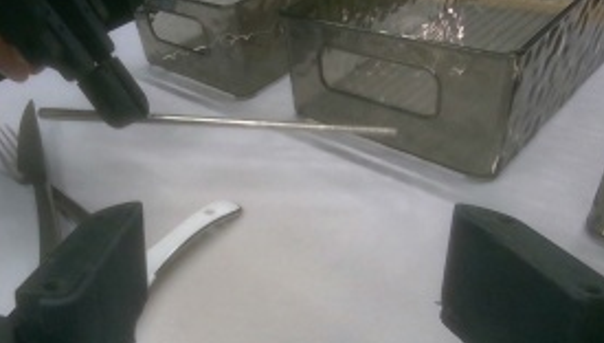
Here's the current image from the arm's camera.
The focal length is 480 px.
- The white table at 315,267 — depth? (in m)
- 0.244 metres
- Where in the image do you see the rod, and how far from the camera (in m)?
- 271,124, 0.331 metres
